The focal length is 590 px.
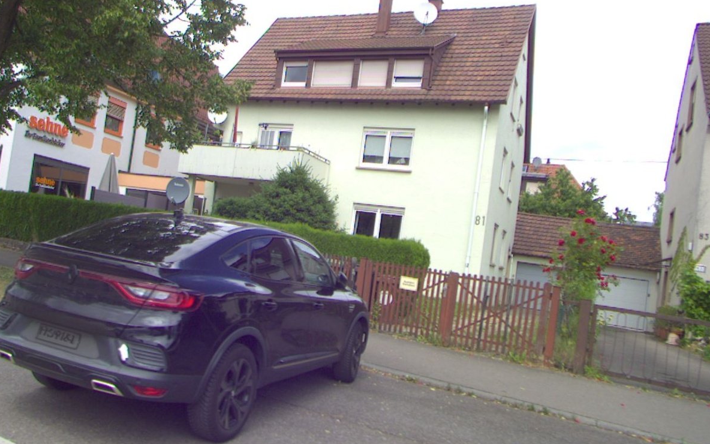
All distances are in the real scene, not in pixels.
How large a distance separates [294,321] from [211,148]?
17.6 meters

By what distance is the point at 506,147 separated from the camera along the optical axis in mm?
22795

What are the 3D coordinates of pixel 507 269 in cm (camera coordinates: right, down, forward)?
(662, 204, 2695)

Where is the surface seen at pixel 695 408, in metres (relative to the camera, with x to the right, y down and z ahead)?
(4.25, 2.26, 7.91)

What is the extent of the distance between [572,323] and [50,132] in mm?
20869

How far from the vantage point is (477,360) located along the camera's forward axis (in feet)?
29.3

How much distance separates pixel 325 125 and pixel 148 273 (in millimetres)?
19598

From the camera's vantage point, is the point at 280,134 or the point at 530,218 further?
the point at 530,218

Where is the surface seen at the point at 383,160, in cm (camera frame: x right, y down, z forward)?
(99, -217, 2200)

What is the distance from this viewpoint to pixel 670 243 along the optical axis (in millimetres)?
24639

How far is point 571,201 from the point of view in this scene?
34.5 m

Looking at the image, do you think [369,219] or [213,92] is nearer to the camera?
[213,92]

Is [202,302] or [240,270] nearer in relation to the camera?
[202,302]

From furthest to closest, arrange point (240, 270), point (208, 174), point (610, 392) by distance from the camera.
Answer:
1. point (208, 174)
2. point (610, 392)
3. point (240, 270)

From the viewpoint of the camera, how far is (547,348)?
9.07 metres

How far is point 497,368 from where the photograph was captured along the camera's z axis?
8584mm

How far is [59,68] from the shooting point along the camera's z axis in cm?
900

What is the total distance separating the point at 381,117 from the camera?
22.1 m

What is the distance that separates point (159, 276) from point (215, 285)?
44 centimetres

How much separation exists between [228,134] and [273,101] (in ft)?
8.64

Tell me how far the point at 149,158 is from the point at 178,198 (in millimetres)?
8391

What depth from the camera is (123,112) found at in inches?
1061

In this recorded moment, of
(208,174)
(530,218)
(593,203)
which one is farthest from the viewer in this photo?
(593,203)
